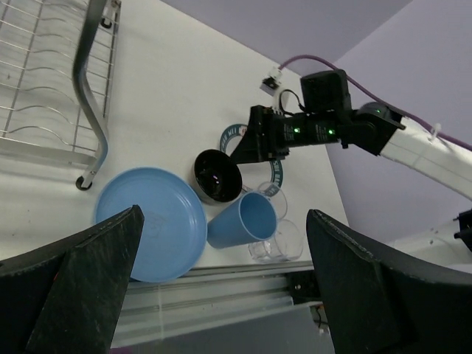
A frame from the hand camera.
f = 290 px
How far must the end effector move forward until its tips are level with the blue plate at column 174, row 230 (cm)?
17.8cm or so.
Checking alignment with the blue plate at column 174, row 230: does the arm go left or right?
Left, as far as I can tell.
